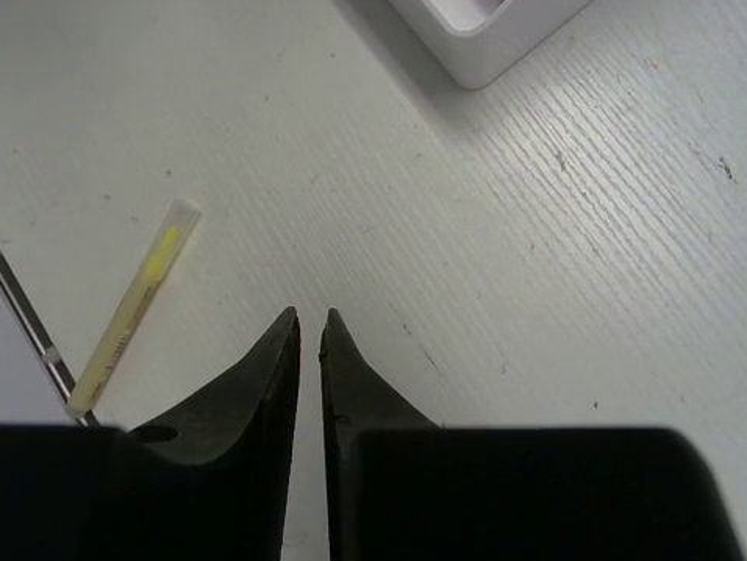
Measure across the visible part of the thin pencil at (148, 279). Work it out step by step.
Real size ≈ 12.0 cm
Endpoints: (75, 416), (190, 203)
Size in pixels = sqrt((190 - 75)^2 + (416 - 203)^2) = 242 px
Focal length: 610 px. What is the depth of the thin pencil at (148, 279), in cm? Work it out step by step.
Distance from the camera = focal length * real size / size in pixels = 610 * 12.0 / 242 = 30.2 cm
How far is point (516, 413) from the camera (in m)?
0.253
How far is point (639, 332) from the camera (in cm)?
24.2
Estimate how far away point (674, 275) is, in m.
0.239
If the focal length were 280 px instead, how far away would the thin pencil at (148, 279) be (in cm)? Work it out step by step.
Distance from the camera = focal length * real size / size in pixels = 280 * 12.0 / 242 = 13.9 cm
